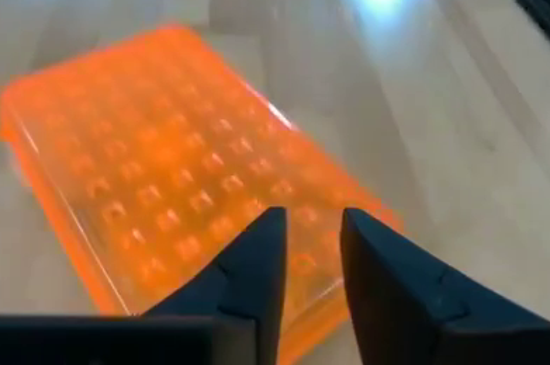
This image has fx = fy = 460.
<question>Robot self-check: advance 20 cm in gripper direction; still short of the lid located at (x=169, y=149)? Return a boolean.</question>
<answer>false</answer>
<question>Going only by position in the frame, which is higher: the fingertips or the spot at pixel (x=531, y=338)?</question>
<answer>the fingertips</answer>
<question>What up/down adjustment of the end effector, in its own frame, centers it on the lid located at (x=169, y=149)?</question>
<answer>down by 0.021 m</answer>
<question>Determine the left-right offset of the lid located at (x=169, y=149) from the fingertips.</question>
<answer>left by 0.062 m</answer>
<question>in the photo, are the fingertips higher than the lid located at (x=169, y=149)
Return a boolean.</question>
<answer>false</answer>
